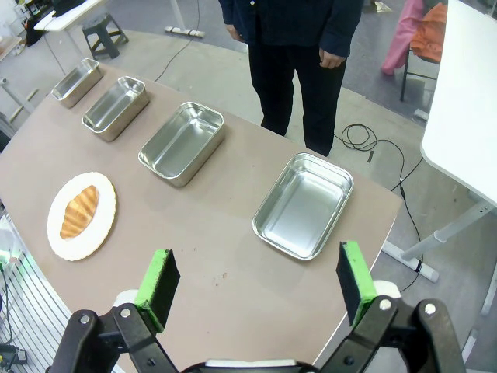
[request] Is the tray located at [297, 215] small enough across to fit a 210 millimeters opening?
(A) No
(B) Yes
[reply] B
